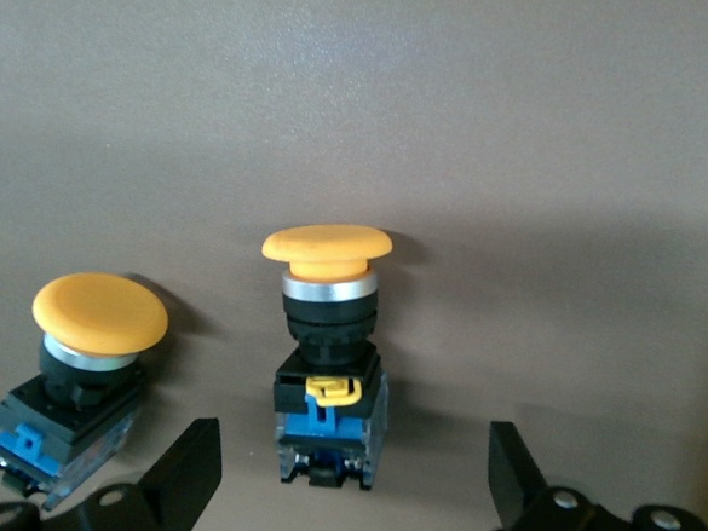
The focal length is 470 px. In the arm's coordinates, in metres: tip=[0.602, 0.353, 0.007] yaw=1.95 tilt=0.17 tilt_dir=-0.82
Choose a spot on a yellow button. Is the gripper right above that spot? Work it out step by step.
Yellow button: pixel (101, 315)
Spot straight below the gripper: (359, 432)
Offset right in the image ≈ -0.081 m
Offset up in the image ≈ 0.046 m
Image right, in the arm's axes = (cos(yaw), sin(yaw)) = (cos(1.95), sin(1.95)) = (-0.370, 0.929)
Image up, in the arm's axes = (-sin(yaw), cos(yaw)) = (-0.929, -0.370)
Move = offset right · image right + offset up · image up = -0.081 · (-0.370, 0.929) + 0.046 · (-0.929, -0.370) = (-0.013, -0.092) m
Goal = tip + move = (0.602, 0.353) + (-0.013, -0.092) = (0.589, 0.261) m
Length of the move = √((-0.013)² + (-0.092)²) = 0.093 m
Lined up (within 0.02 m)? 0.093 ≥ 0.02, so no
